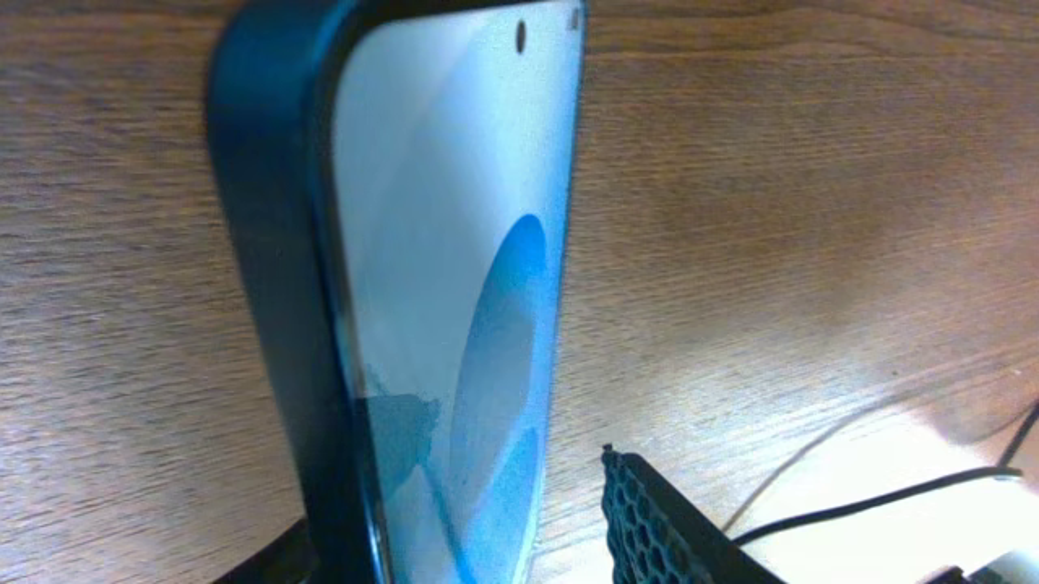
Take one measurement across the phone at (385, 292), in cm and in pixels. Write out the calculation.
Actual size ≈ 6.3 cm
Opposite edges: (247, 292), (559, 292)
Size in the image = 559 - 247 = 312 px
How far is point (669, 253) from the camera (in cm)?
13.3
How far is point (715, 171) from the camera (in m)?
0.125
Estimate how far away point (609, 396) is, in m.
0.151
